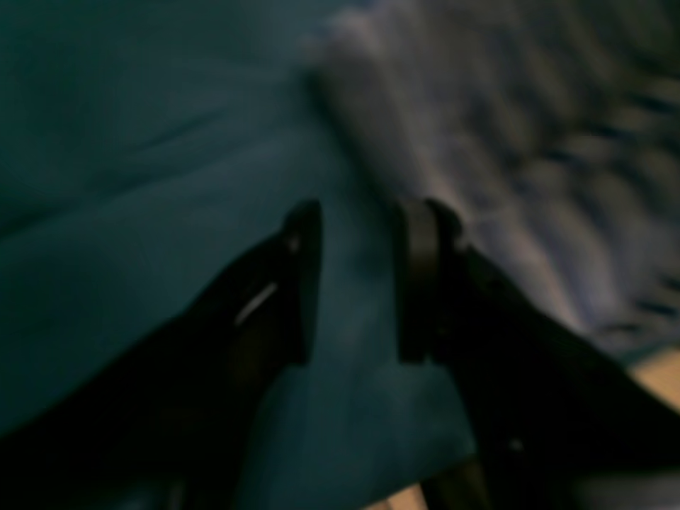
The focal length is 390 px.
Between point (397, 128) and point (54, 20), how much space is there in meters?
0.13

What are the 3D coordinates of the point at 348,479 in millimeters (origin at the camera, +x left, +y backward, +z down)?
(-4, -168, 99)

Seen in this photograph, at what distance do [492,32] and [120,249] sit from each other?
0.559 feet

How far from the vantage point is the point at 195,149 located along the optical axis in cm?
15.1

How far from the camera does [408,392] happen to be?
164mm

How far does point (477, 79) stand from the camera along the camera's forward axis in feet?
0.51

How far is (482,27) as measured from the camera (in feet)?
0.50

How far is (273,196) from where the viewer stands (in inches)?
6.04

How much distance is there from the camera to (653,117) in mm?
152

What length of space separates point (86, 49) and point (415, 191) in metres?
0.13

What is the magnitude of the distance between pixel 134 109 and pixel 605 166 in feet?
0.62

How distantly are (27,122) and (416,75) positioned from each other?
0.477 feet

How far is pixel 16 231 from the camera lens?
5.93 inches

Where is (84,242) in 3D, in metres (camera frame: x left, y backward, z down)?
(0.095, -0.152, -0.005)

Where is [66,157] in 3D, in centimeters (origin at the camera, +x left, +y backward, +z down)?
(10.0, -14.9, -3.6)

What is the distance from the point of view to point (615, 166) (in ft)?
0.50

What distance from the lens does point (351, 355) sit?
0.16 m

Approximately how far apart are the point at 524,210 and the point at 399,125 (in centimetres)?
6.2
